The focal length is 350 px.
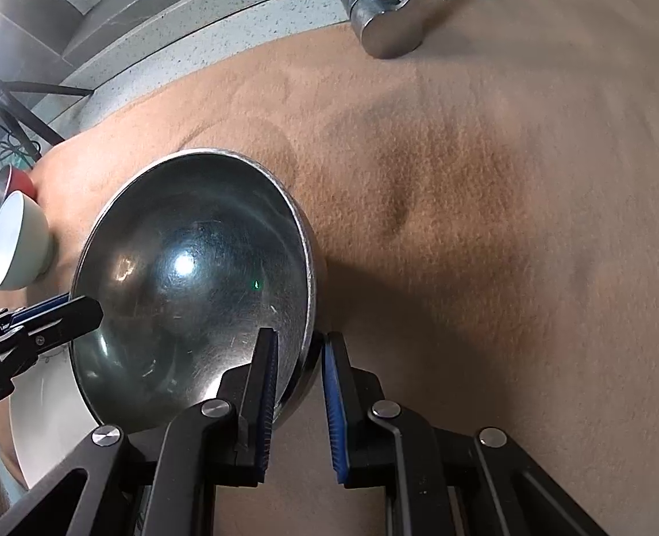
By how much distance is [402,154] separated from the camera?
19.2cm

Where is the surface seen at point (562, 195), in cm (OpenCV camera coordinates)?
(12.6, -3.6, 15.7)

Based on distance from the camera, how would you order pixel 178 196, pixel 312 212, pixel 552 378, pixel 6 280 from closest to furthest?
1. pixel 552 378
2. pixel 178 196
3. pixel 312 212
4. pixel 6 280

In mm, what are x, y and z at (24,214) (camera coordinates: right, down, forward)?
(-290, -48, 244)

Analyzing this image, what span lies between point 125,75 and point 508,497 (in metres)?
0.569

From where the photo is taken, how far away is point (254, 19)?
32.2 cm

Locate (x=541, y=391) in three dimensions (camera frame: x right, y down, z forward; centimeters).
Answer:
(10.5, 6.1, 14.4)

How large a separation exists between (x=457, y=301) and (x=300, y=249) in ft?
0.266

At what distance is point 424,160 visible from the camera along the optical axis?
0.187 meters

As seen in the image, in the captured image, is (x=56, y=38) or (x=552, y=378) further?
(x=56, y=38)

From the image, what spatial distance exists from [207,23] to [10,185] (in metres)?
0.321

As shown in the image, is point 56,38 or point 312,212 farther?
point 56,38

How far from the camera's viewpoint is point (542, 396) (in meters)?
0.143

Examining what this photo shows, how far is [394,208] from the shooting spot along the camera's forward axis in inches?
7.39

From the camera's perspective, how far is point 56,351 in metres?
0.249

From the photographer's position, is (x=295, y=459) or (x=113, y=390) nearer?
(x=113, y=390)

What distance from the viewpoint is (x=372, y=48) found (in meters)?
0.197

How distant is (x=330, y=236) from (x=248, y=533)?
0.193 m

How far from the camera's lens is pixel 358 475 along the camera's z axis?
6.7 centimetres

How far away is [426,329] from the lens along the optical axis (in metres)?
0.170

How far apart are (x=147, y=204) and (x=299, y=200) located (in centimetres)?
8.8

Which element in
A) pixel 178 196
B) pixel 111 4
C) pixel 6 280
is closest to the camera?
pixel 178 196

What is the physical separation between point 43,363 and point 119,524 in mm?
314
